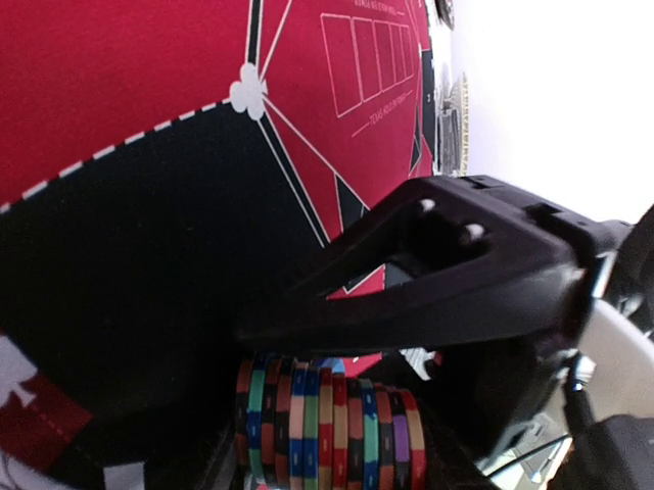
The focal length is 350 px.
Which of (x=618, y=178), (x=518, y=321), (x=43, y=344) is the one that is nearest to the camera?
(x=43, y=344)

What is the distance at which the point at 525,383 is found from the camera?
83 mm

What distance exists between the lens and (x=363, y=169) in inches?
6.99

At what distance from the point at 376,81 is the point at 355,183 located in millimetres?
70

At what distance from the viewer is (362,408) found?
7.5cm

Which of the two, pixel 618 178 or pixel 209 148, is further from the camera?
pixel 618 178

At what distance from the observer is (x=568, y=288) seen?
0.238 feet

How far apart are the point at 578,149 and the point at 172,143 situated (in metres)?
0.83

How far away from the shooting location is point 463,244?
91mm

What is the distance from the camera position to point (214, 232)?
0.08 meters

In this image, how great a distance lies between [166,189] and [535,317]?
90 millimetres

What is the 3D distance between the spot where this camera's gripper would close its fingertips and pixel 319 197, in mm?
80

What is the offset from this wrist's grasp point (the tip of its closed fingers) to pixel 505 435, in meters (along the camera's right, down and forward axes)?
(0.061, 0.014, 0.000)

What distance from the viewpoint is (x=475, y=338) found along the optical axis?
0.241ft

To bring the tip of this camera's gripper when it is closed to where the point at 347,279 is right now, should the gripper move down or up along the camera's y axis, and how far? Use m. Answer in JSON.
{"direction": "up", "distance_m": 0.040}

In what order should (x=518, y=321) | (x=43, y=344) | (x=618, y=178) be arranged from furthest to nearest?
(x=618, y=178) → (x=518, y=321) → (x=43, y=344)

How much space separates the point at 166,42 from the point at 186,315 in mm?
62

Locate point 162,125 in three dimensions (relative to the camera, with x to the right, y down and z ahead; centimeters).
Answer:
(-3.4, -2.4, 6.5)

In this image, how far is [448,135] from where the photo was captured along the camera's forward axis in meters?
0.45

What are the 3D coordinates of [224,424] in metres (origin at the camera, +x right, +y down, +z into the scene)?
(-0.025, 0.045, 0.076)

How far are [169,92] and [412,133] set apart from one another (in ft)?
0.83

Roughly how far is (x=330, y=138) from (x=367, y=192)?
5.5 cm

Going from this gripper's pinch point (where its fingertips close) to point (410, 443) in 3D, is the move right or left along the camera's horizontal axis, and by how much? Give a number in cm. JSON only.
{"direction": "right", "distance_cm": 1.9}

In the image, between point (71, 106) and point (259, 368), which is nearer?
point (71, 106)

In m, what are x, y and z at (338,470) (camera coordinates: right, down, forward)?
(0.003, 0.051, 0.066)

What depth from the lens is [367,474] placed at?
65mm
